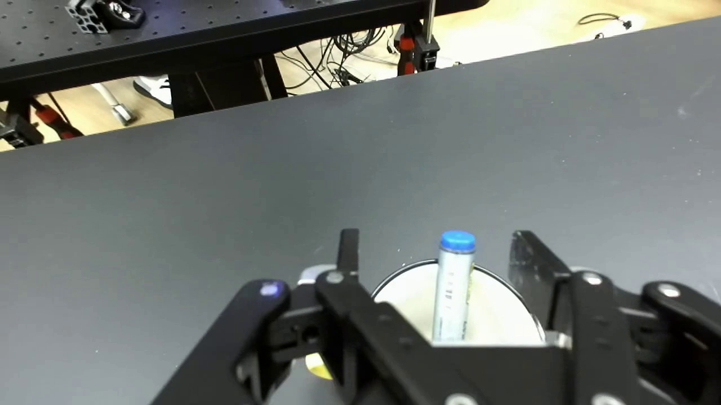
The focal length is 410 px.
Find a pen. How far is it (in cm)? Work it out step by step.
Position in the image: (453, 293)
Edge pixels: (436, 286), (468, 289)
Apparent span = √((468 - 436)² + (289 - 286)²) = 32 px
Actual span ≈ 1.4 cm
Distance = focal length · actual span / apparent span = 410 · 1.4 / 32 = 17.9 cm
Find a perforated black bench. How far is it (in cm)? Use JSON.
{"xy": [186, 34], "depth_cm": 44.4}
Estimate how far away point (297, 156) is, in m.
0.390
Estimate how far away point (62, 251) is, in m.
0.351
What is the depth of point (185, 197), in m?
0.373
